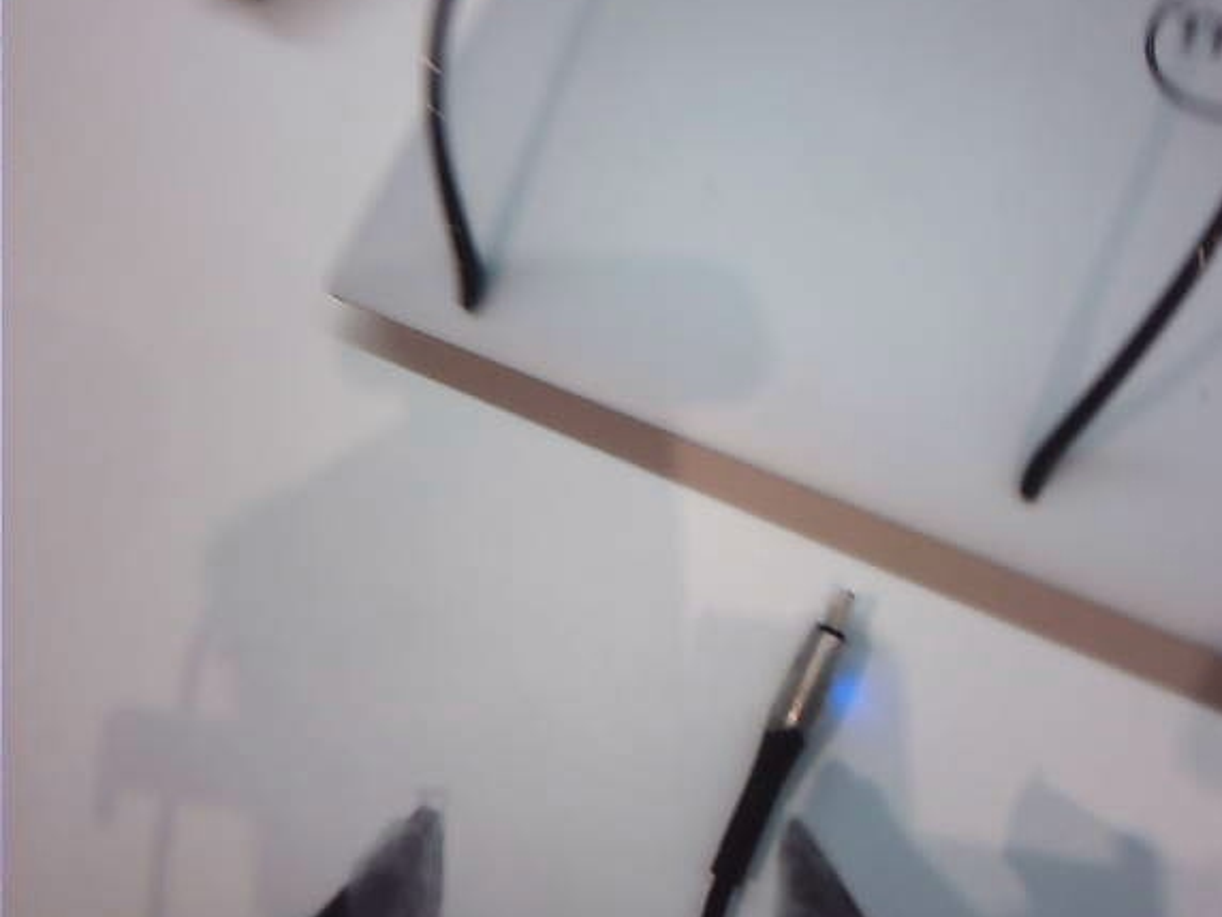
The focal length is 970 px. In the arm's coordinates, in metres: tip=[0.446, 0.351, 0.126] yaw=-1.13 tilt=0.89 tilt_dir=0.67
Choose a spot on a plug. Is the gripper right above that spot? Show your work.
Plug: pixel (810, 672)
Where the gripper would land: (772, 795)
Offset right in the image ≈ 0.006 m
Offset up in the image ≈ 0.020 m
Image right, in the arm's axes = (cos(yaw), sin(yaw)) = (cos(-1.13), sin(-1.13)) = (0.427, -0.904)
Image up, in the arm's axes = (-sin(yaw), cos(yaw)) = (0.904, 0.427)
Move = offset right × image right + offset up × image up = 0.006 × (0.427, -0.904) + 0.020 × (0.904, 0.427) = (0.021, 0.003) m
Goal = tip + move = (0.446, 0.351) + (0.021, 0.003) = (0.467, 0.354) m
Distance to move = √(0.021² + 0.003²) = 0.021 m
Lined up (within 0.02 m)? 0.021 ≥ 0.02, so no
